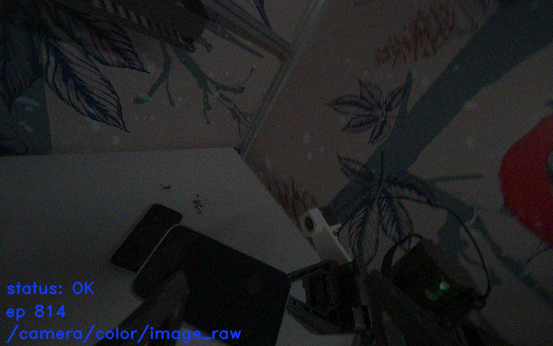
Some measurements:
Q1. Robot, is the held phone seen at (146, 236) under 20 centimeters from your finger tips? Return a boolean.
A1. False

